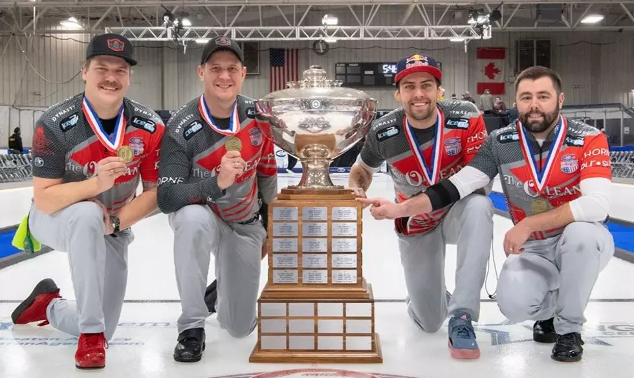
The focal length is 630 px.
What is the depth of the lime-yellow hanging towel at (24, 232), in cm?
262.1
